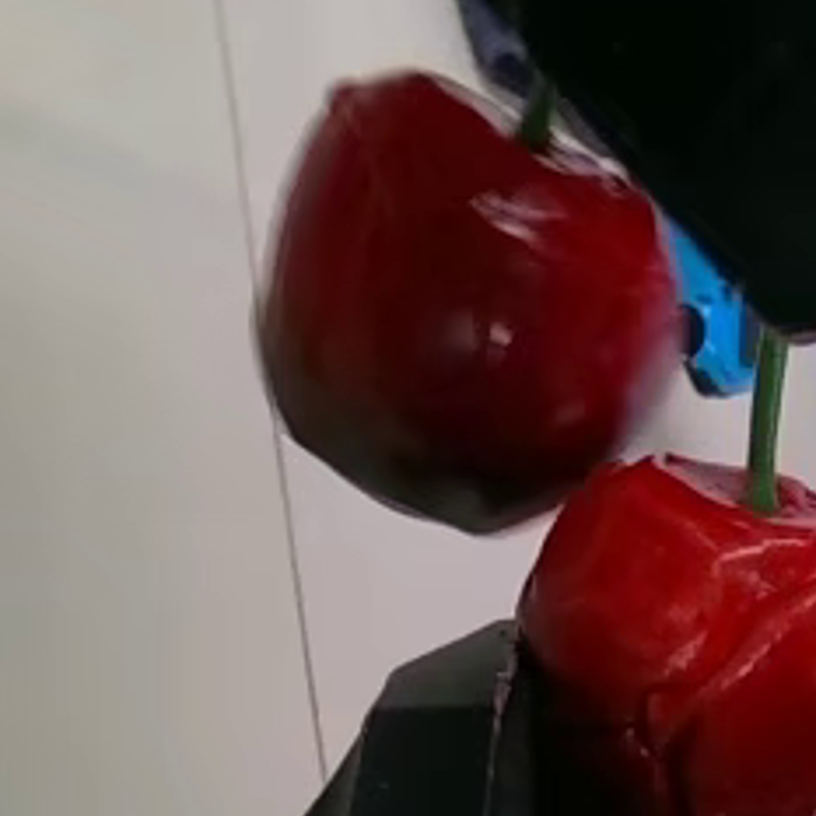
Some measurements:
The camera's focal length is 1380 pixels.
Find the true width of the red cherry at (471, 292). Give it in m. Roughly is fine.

About 0.03 meters, judging by the image.

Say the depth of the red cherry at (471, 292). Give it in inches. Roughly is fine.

About 3 inches.

